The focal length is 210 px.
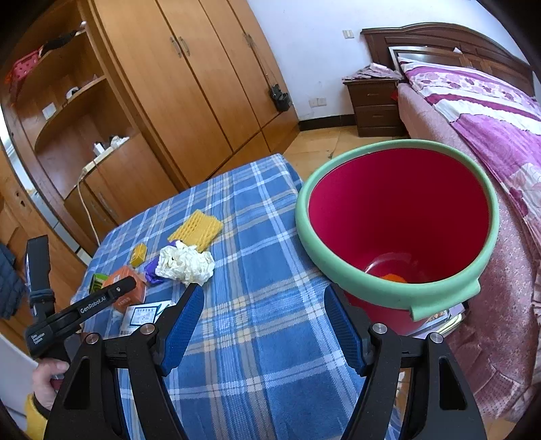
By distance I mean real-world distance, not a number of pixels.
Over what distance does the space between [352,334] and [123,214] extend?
1.01 m

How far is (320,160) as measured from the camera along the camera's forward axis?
4.897ft

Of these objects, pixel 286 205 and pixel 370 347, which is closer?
pixel 370 347

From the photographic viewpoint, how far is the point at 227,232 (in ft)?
0.97

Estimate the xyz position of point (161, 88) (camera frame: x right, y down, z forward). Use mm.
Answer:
(-493, -673, 722)

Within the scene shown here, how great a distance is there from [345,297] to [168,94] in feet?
3.56

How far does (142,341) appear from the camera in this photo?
0.06 m

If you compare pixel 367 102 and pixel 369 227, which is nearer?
pixel 369 227

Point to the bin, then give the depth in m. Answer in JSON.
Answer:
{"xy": [399, 298], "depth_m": 0.132}

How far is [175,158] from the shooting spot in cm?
87.8

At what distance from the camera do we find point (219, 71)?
1.01m

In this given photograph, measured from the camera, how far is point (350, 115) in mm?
1728

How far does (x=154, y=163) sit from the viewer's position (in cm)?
84.5

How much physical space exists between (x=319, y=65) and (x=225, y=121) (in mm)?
1223

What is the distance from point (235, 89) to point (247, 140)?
1.254 feet

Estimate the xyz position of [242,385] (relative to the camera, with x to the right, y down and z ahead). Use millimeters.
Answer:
(-19, 126, 137)

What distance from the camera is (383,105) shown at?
4.080 ft

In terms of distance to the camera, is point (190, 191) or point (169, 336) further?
point (190, 191)
